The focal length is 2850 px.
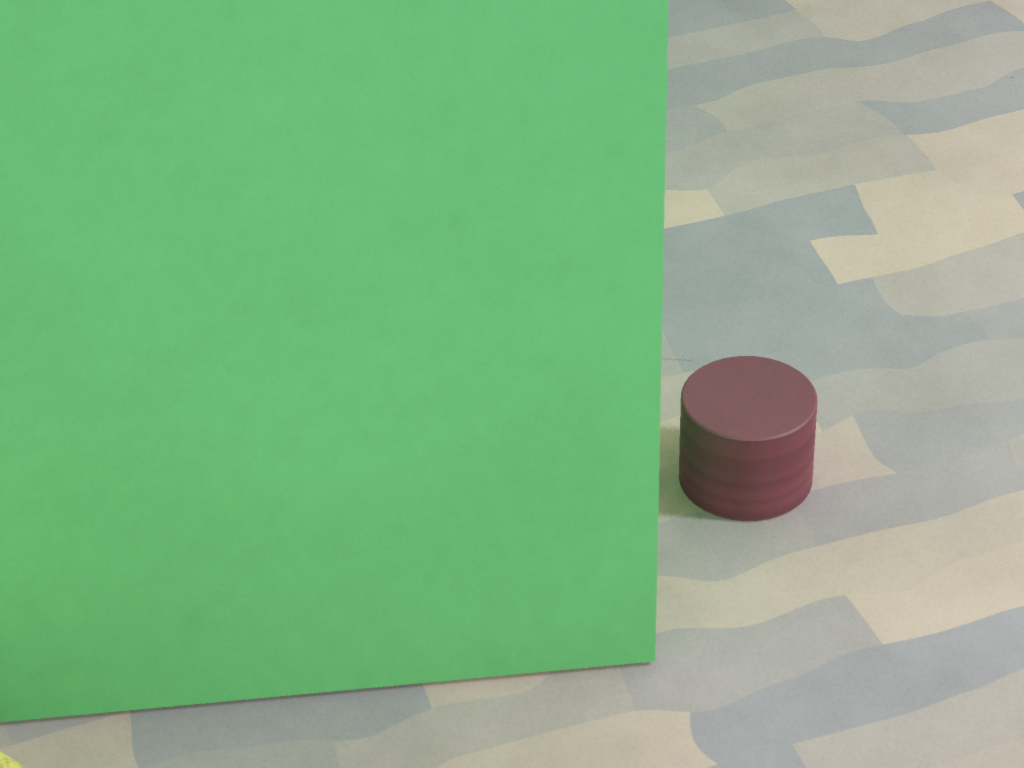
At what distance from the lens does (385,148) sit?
1.823ft

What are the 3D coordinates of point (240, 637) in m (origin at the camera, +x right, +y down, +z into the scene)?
(-0.060, 0.056, 0.631)

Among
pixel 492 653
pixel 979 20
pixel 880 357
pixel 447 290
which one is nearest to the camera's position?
pixel 447 290

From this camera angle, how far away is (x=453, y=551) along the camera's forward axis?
62.2 centimetres

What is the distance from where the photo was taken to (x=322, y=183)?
1.834ft

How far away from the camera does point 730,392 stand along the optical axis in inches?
27.05

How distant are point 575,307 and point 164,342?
0.276ft

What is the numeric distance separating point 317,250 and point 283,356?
0.03m

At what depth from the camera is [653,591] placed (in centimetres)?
63.6

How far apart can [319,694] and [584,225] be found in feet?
0.45

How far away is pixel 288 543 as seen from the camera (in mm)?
615

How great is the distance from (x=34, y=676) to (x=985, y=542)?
22.6cm

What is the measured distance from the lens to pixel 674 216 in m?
0.79

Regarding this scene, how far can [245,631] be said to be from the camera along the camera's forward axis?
630 mm

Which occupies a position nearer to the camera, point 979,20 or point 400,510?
point 400,510

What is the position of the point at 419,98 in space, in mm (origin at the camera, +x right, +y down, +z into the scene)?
(-18, -55, 549)

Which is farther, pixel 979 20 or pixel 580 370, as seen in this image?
pixel 979 20

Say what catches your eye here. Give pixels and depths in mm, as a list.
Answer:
- cylinder (747, 438): 673 mm
